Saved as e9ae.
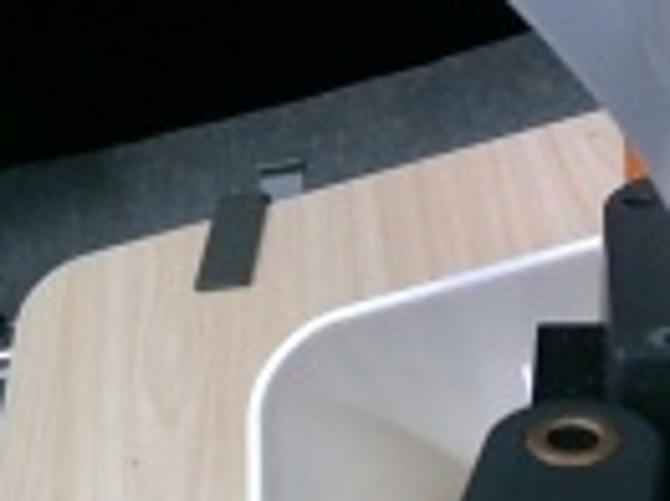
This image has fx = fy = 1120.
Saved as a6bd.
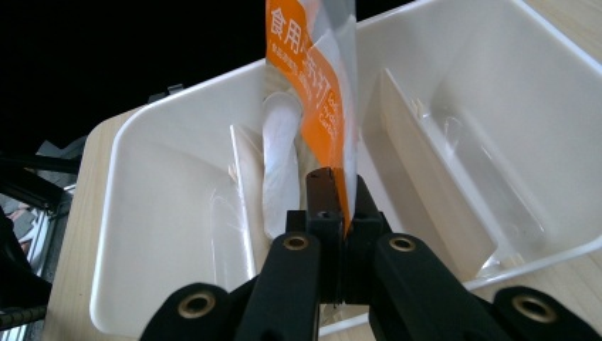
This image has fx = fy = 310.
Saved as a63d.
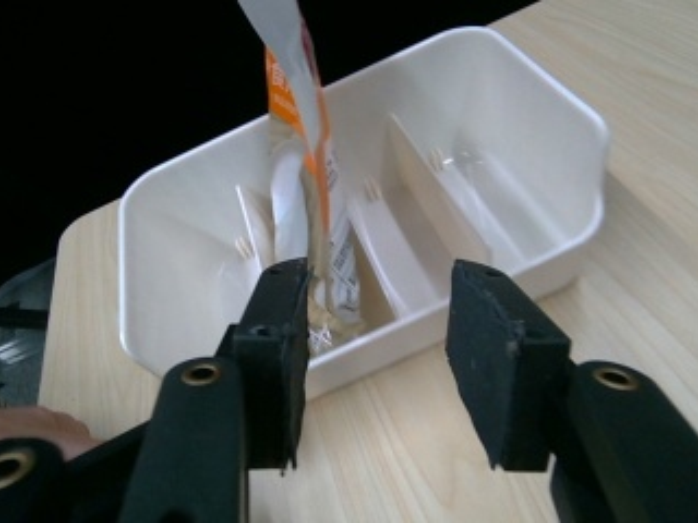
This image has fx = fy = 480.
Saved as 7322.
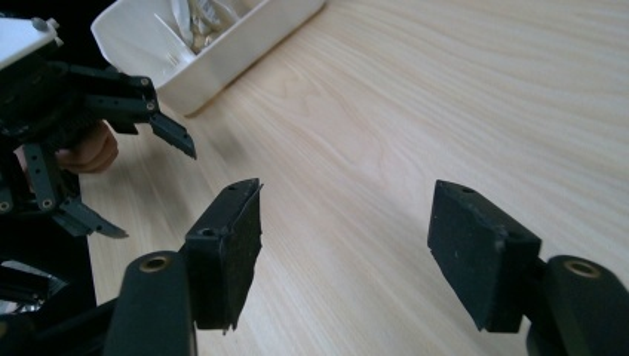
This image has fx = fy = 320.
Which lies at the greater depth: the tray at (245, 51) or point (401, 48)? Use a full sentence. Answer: In terms of distance to the camera, between the tray at (245, 51) and point (401, 48) the larger belongs to the tray at (245, 51).
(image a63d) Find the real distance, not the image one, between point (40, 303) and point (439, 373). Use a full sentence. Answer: Going straight from point (40, 303) to point (439, 373) covers 140.8 centimeters.
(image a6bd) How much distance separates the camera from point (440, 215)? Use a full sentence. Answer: The camera's distance to point (440, 215) comes out to 18.0 centimeters.
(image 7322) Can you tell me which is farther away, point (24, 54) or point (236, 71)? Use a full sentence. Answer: Comparing how far point (24, 54) and point (236, 71) are from the camera, the farther is point (236, 71).
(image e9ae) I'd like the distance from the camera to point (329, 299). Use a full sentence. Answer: Point (329, 299) has a depth from the camera of 41.6 centimeters.
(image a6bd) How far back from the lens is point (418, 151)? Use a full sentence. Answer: The camera sees point (418, 151) at a depth of 18.8 centimeters.
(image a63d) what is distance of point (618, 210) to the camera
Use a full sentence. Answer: Point (618, 210) appears at a camera distance of 28.5 centimeters.
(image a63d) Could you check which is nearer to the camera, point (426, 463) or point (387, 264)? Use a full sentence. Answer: Of the two, point (426, 463) and point (387, 264), the one nearest the camera is point (426, 463).
